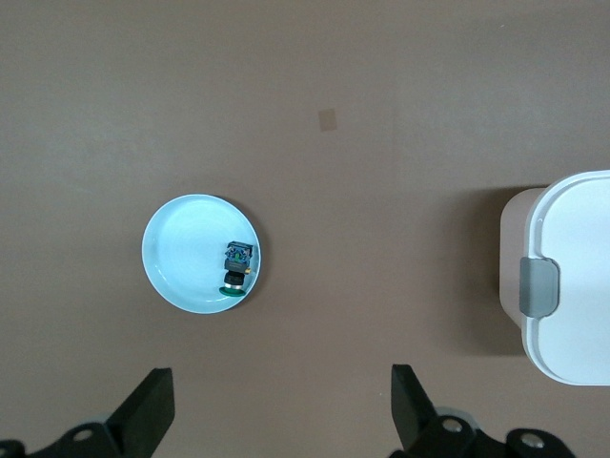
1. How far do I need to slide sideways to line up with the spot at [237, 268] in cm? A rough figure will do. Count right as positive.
-9
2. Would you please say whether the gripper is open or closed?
Open
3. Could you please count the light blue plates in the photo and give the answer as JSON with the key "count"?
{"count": 1}
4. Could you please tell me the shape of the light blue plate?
Round
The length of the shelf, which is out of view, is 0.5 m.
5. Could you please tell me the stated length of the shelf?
0.5 m
